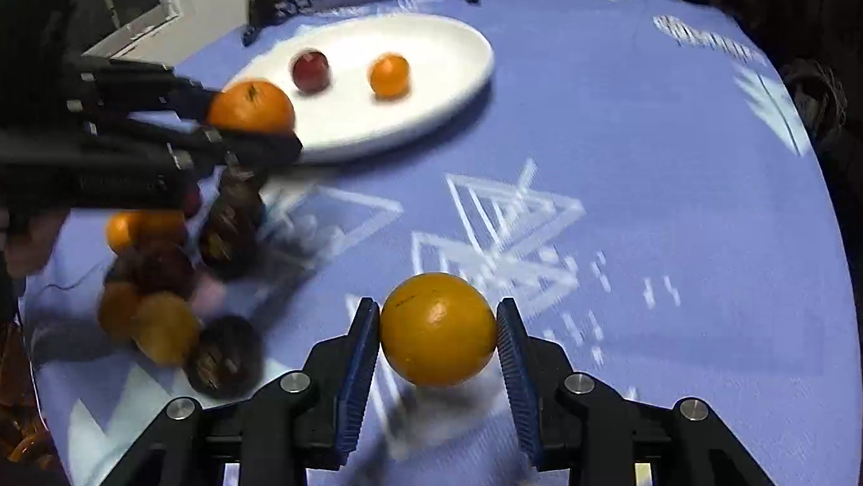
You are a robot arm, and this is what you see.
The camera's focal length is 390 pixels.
(1) A scan reads the image's pixels row by row starting from the top. Which does it reach first, the smooth yellow-orange fruit near (438,329) or the small orange fruit near (389,75)?
Solution: The small orange fruit
(2) If paint floods the photo upward from the bottom, does the small orange fruit near (389,75) stay clear of it longer than the smooth yellow-orange fruit near (438,329)?
Solution: Yes
(3) In 'the smooth yellow-orange fruit near (438,329) is ___ the camera than the small orange fruit near (389,75)', which phrase, closer to or farther from, would make the sentence right?
Solution: Closer to
(4) By the rule that equal-sized things look smaller with distance, which of two equal-sized objects at these positions would seem largest, the smooth yellow-orange fruit near (438,329) or the red fruit near (311,71)?
Solution: The smooth yellow-orange fruit
